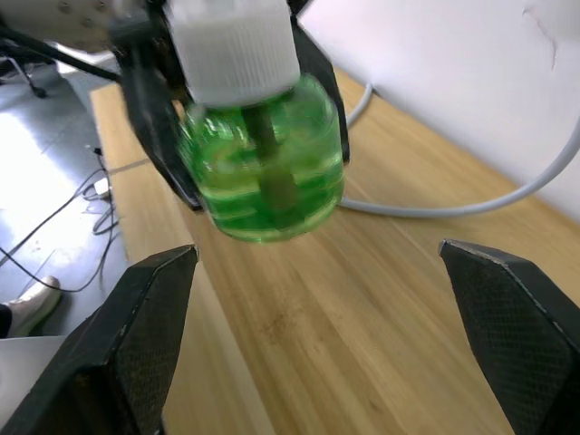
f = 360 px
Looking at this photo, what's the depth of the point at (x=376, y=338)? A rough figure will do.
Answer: about 0.20 meters
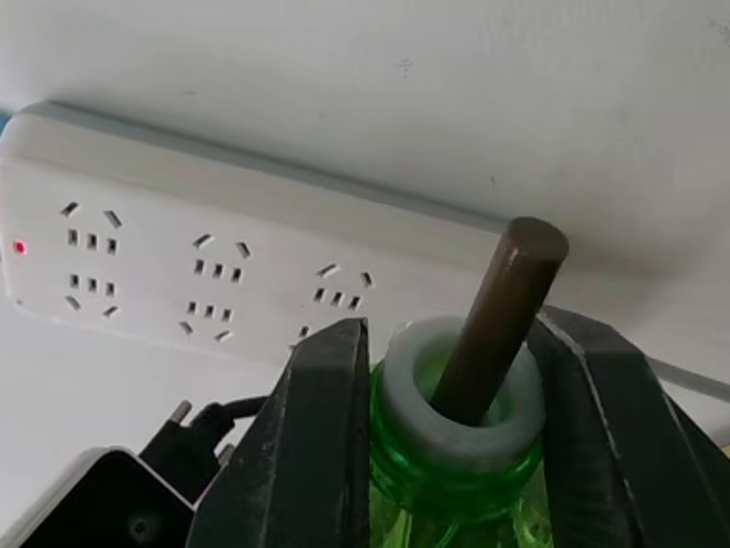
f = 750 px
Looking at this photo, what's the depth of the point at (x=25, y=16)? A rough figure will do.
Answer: about 0.22 meters
